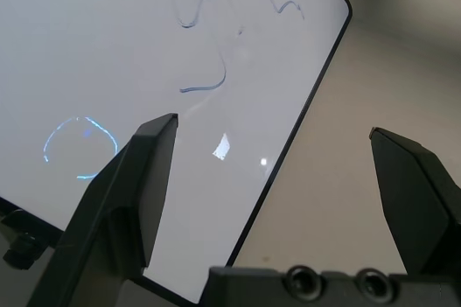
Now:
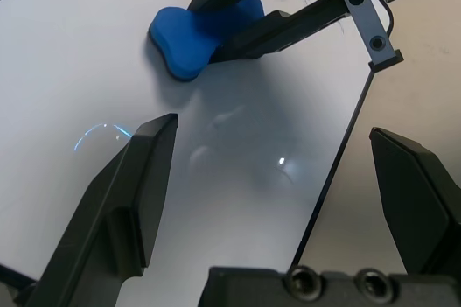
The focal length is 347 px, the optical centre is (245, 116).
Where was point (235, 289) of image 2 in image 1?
on the gripper
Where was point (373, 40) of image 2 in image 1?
moved
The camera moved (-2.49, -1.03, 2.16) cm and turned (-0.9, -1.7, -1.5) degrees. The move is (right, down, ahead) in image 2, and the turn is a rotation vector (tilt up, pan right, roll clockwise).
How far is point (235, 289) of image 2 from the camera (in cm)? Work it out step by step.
In image 1: it moves with the camera, so can't triangulate
Estimated depth ≈ 5.6 cm
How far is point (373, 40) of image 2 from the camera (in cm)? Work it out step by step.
In image 1: it moved, so can't triangulate
Estimated depth ≈ 15.5 cm
